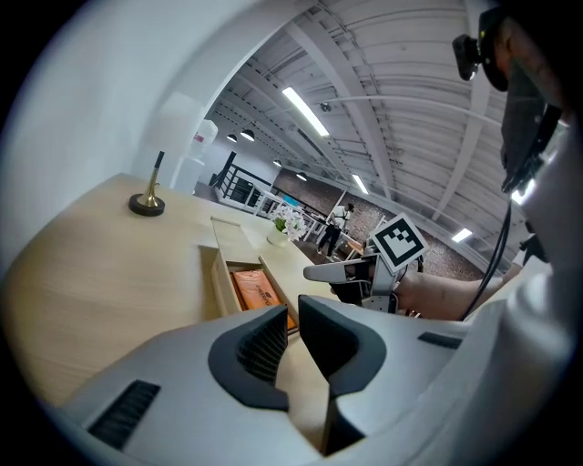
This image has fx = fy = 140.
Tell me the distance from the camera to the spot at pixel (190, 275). 0.9 feet.
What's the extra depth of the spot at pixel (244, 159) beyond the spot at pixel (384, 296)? 15.7 feet.
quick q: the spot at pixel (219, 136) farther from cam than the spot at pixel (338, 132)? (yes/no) Yes.
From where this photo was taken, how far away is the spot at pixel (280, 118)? 10.9 feet.
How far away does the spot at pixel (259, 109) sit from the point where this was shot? 10.7 feet.
